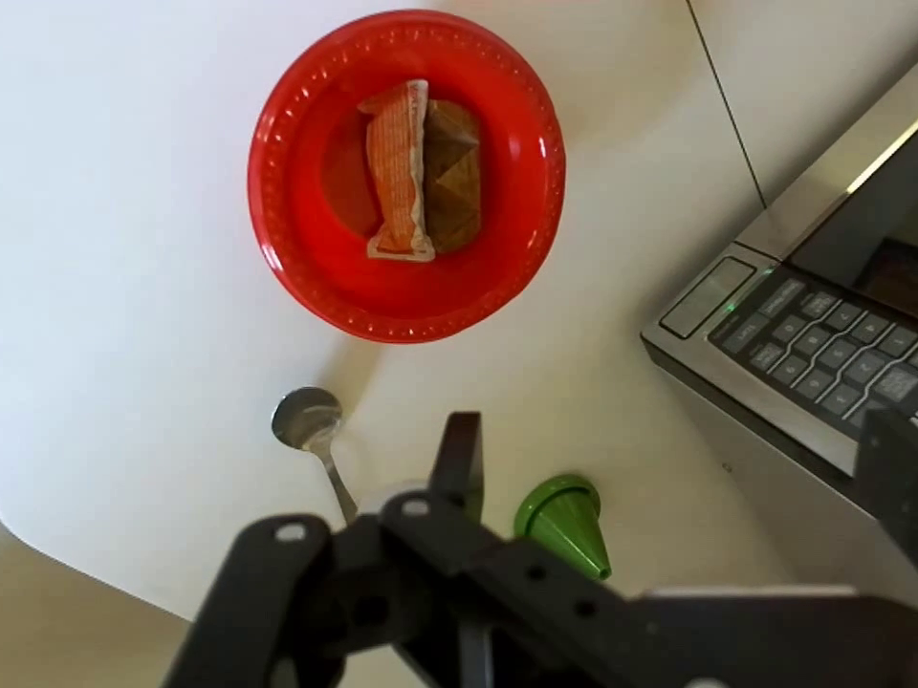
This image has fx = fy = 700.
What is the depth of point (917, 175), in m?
0.425
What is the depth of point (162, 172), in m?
0.307
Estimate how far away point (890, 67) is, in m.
0.498
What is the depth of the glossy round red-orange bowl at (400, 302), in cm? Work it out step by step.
Physical size ~ 14.5 cm
Edge pixels: (248, 176), (564, 176)
Size in the image = 564 - 248 = 316 px
Distance = focal length * physical size / size in the image = 700 * 14.5 / 316 = 32.1 cm
